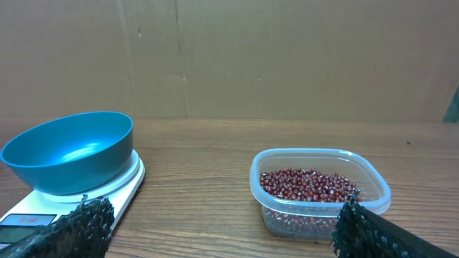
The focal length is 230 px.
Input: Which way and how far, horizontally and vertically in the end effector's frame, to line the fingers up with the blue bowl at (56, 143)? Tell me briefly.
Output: Shift 290mm to the left and 114mm down.
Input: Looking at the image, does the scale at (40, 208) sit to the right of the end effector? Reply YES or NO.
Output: NO
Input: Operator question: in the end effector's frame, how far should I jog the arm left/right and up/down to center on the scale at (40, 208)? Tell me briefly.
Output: Shift 258mm to the left and 162mm down.
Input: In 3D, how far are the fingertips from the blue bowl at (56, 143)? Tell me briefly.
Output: roughly 411mm
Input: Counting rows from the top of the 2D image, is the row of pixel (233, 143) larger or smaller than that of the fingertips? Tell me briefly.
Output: The row number is smaller for pixel (233, 143).
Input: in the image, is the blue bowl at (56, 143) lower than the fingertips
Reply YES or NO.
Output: NO.
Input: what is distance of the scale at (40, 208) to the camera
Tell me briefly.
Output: It's about 317mm away.
